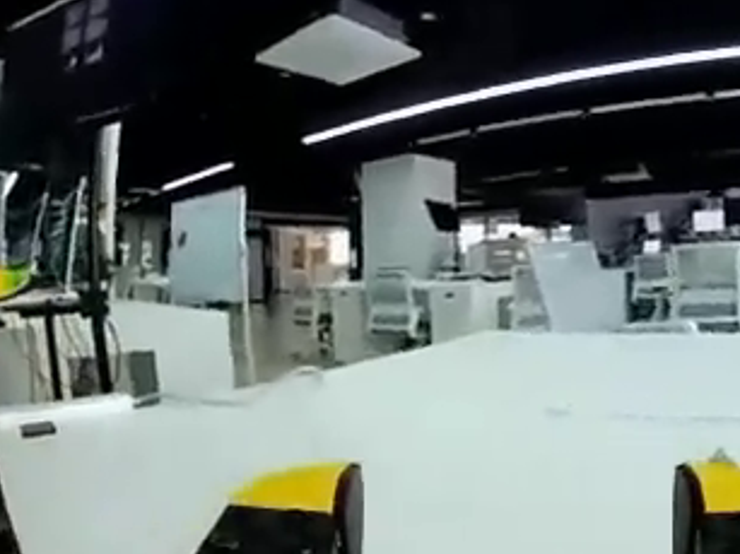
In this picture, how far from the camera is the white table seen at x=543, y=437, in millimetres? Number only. 500
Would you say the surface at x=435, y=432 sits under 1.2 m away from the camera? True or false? True
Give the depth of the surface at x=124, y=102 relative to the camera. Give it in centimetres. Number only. 97.8
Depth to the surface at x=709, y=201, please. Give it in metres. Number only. 4.759
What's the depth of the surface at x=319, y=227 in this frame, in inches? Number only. 237.9
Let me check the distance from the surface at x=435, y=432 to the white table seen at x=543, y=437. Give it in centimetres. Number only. 12.4
